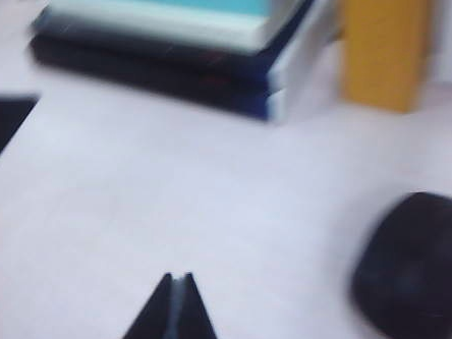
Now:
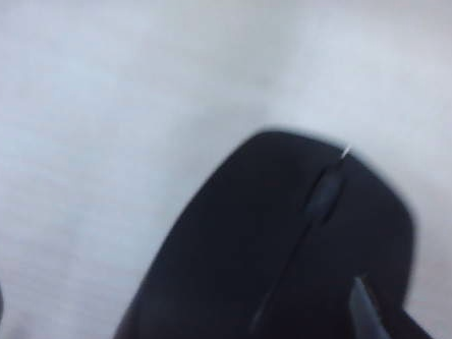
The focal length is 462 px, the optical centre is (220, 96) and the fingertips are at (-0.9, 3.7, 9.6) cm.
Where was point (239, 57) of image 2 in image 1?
[395, 157]
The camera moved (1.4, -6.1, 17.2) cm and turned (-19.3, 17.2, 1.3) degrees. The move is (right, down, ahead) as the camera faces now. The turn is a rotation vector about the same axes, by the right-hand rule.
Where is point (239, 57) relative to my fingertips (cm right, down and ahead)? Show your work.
Match in image 1: (395, 157)
Lens distortion: small
Without the rotation = (395, 157) rotated by (19.3, -17.2, -1.3) degrees = (248, -3)
Disparity in y = -3 - 57 = -60 px
Pixels from centre = -3 - 96 = -99 px
Depth = (focal length * move down - pixels from centre * move ahead) / disparity = (462 * (-6.1) - (-99) * 17.2) / (-60) = (-2818.2 - (-1702.8)) / (-60) = -1115.4 / (-60) = 18.6 cm
Right of the camera = (x - centre x) * depth / focal length = (239 - 220) * 18.6 / 462 = 0.8 cm
Down from the camera = (y - centre y) * depth / focal length = (57 - 96) * 18.6 / 462 = -1.6 cm
Offset = (right, down, depth) - fingertips = (0.8, -1.6, 18.6) - (-0.9, 3.7, 9.6) = (1.7, -5.3, 9.0) cm
Between the fingers? no
